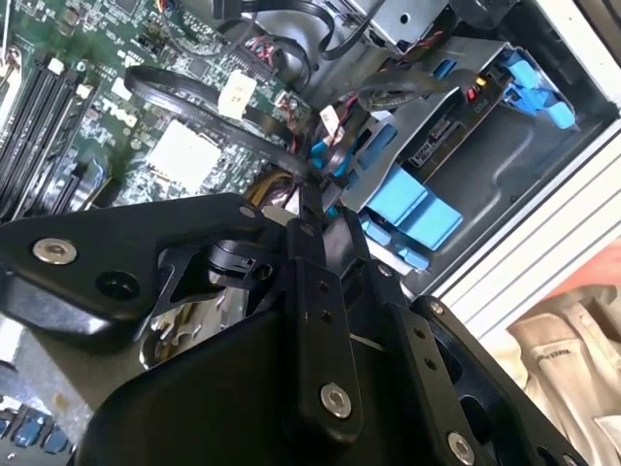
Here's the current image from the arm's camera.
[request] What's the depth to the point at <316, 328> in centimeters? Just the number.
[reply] 7.8
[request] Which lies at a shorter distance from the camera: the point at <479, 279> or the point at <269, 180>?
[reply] point at <269, 180>
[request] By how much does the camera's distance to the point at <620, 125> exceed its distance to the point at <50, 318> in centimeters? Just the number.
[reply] 12.1
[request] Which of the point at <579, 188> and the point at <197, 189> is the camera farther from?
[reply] point at <579, 188>
